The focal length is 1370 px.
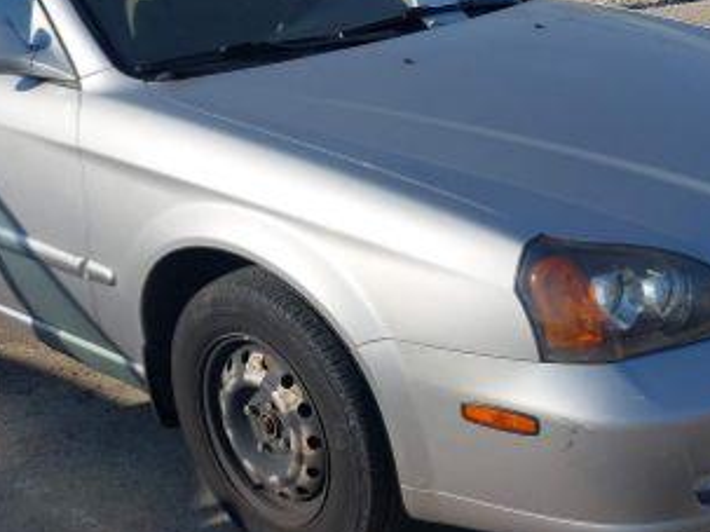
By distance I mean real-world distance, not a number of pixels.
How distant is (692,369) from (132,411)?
205cm

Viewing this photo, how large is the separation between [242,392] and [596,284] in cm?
101

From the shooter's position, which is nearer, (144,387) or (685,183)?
(685,183)

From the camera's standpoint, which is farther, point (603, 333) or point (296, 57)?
point (296, 57)

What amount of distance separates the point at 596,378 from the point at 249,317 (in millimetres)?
852

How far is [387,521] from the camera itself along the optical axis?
127 inches

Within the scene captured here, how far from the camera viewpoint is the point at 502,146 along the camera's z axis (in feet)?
10.5

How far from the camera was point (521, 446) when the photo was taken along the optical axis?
9.40 ft

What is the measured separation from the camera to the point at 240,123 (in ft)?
11.1

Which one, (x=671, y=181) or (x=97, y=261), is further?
(x=97, y=261)

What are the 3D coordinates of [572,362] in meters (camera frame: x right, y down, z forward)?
(0.44, 0.19, 2.81)

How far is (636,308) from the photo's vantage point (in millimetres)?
2839

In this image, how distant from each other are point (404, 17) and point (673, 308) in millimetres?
1649

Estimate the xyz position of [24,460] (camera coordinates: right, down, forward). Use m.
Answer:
(-0.98, 0.58, 4.06)

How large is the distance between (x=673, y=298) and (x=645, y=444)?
306 mm

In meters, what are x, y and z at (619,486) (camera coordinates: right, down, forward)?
(0.54, 0.44, 2.84)

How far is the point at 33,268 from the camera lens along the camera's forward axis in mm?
3935

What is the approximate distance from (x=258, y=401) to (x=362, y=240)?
60 centimetres

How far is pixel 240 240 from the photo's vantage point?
3207 millimetres

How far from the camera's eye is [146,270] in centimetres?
350

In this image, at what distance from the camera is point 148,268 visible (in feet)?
11.4
